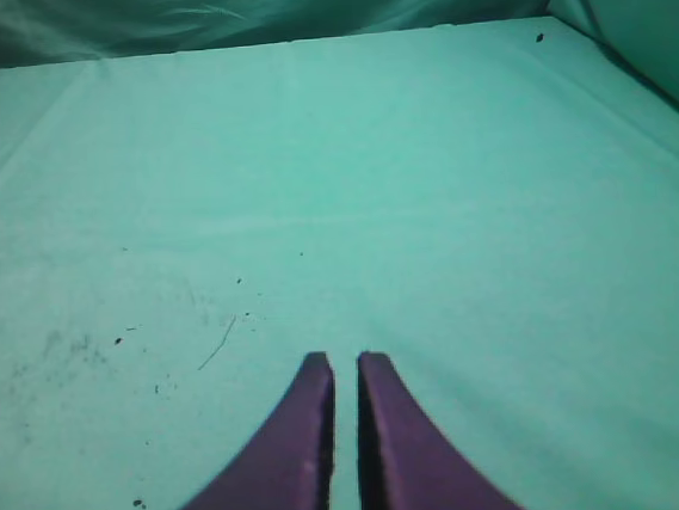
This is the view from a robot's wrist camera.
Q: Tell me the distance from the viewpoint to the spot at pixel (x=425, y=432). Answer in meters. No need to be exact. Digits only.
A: 0.09
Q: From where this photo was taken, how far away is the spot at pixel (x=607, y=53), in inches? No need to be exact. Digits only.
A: 22
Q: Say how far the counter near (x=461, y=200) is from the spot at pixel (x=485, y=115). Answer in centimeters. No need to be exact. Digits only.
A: 13
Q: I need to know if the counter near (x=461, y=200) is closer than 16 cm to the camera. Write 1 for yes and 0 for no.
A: 0
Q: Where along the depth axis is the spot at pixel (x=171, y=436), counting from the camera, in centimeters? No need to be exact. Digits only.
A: 27
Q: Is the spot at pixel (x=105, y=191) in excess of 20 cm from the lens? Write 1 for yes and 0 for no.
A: 1
